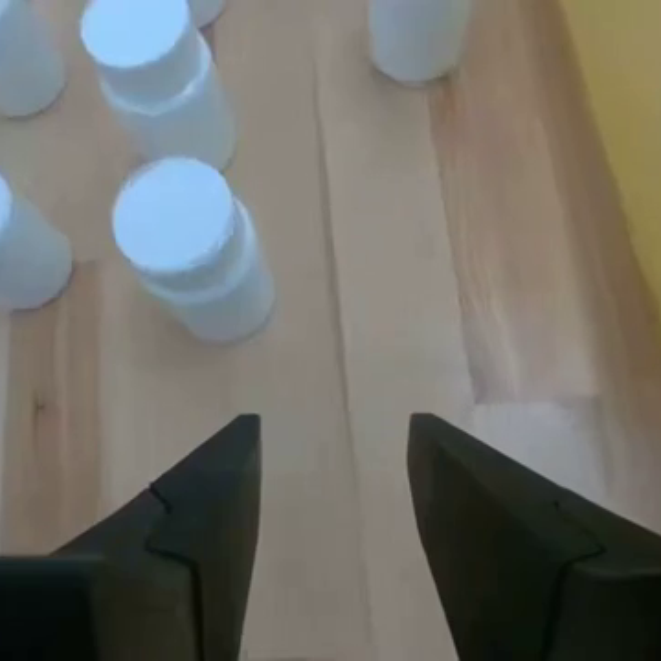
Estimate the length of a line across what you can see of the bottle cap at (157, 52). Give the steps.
Actual size: about 3.4 cm
Edge pixels: (89, 52), (199, 52)
Size in the image = 199 - 89 = 110 px
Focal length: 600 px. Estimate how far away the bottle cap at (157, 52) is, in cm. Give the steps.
Distance from the camera = focal length * actual size / size in the image = 600 * 3.4 / 110 = 18.5 cm
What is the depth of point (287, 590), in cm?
20.2
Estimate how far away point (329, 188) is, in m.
0.24
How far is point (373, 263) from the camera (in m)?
0.23
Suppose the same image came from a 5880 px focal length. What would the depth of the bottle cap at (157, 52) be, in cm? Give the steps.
Distance from the camera = focal length * actual size / size in the image = 5880 * 3.4 / 110 = 181.7 cm
